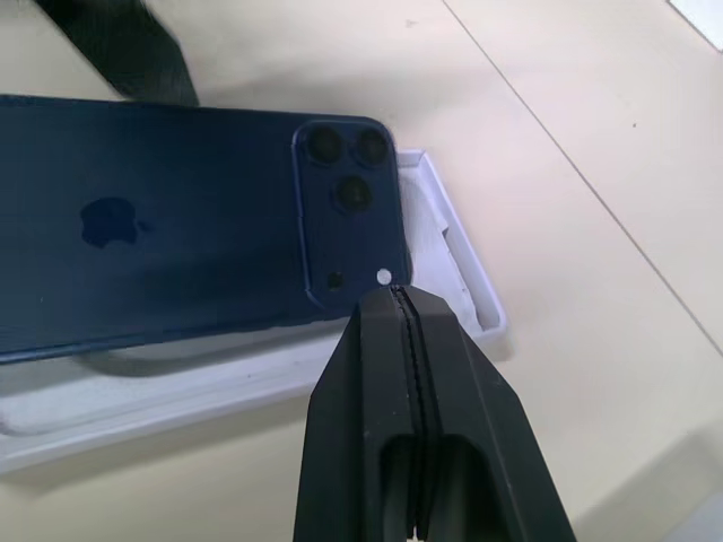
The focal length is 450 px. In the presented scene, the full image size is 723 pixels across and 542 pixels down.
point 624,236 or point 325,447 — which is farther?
point 624,236

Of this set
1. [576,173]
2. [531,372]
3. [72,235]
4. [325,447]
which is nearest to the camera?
[325,447]

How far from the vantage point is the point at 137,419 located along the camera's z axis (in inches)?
5.32

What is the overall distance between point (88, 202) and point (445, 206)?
147 mm

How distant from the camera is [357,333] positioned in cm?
7.4

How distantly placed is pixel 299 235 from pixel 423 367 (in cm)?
9.0

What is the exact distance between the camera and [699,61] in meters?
0.367

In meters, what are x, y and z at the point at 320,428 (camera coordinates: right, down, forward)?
(-0.005, 0.022, 0.063)

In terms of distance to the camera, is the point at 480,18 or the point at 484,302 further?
the point at 480,18

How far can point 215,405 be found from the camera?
0.141 meters

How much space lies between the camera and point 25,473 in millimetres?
123

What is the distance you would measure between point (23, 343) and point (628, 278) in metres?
0.250

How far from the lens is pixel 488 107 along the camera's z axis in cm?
27.2

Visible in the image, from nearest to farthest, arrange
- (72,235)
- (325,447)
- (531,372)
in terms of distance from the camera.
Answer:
(325,447) → (72,235) → (531,372)

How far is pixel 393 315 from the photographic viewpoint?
7.7 centimetres

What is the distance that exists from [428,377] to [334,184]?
10.8 cm

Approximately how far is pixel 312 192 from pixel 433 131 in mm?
121

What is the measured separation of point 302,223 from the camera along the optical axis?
0.490 feet

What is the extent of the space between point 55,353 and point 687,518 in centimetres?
22.0

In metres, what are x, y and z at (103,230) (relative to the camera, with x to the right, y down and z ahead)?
(-0.068, -0.011, 0.119)

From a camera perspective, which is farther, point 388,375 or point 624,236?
point 624,236

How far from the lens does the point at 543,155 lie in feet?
0.854

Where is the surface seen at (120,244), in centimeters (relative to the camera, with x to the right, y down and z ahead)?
(-6.4, -0.7, 12.0)
